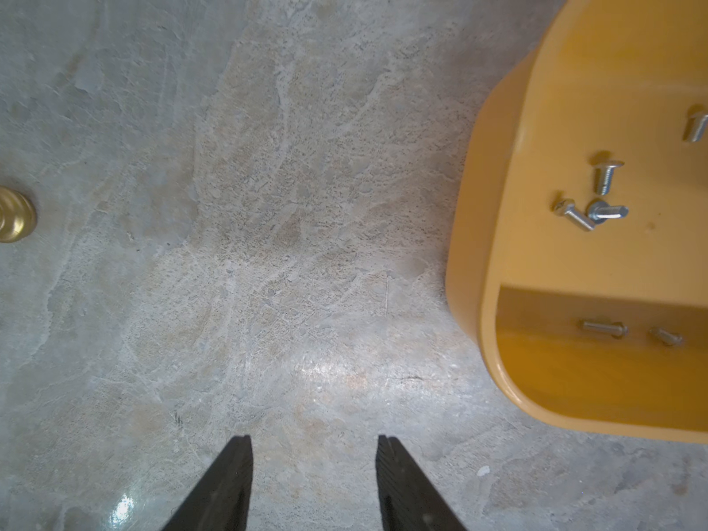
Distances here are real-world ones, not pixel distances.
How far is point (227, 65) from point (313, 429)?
206 millimetres

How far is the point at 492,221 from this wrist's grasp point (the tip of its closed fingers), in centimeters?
9.6

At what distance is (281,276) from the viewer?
17.1 centimetres

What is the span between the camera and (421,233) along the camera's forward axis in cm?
17.7

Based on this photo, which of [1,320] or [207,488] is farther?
[1,320]

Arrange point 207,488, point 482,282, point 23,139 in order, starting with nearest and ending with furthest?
1. point 207,488
2. point 482,282
3. point 23,139

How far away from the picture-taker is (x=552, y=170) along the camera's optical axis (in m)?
0.176

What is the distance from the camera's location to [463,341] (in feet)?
0.626

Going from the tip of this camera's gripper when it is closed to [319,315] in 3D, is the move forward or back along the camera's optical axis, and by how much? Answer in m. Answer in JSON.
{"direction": "forward", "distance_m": 0.086}

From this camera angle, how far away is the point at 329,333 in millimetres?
180

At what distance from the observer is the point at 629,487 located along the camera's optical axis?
0.726 feet

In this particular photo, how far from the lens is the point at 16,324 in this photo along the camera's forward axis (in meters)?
0.156

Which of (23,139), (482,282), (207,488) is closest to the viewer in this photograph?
(207,488)

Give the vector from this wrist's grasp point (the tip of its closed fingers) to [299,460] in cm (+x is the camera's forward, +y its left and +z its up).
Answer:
(9.9, 2.5, -6.8)

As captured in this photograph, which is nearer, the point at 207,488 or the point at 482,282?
the point at 207,488

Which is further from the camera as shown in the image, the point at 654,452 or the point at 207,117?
the point at 654,452

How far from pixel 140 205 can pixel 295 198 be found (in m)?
0.088

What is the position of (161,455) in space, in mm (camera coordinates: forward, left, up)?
(180, 129, -119)

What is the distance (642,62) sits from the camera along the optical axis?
16.3 centimetres

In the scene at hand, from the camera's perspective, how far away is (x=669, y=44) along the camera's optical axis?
15.3 cm

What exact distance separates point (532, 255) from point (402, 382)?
102 mm

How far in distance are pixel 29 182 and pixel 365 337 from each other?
8.24 inches

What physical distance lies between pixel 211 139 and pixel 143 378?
0.469ft

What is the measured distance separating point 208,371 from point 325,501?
11.7 cm

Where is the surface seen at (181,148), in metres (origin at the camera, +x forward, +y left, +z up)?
(0.154, 0.095, 0.060)

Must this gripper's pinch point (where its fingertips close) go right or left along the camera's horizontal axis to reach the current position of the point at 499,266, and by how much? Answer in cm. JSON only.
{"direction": "right", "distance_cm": 6.5}

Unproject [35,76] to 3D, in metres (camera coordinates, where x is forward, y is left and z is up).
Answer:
(0.139, 0.167, 0.094)
